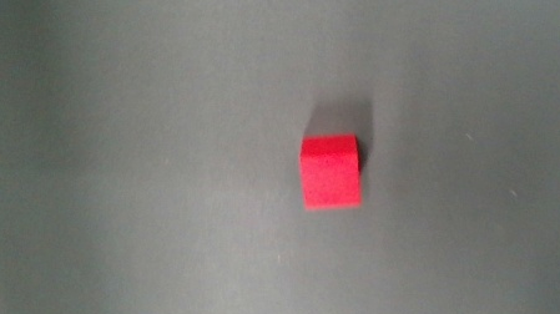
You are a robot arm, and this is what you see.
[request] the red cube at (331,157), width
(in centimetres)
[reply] 3.6 centimetres
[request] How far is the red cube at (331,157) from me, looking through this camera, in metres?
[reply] 0.297 metres
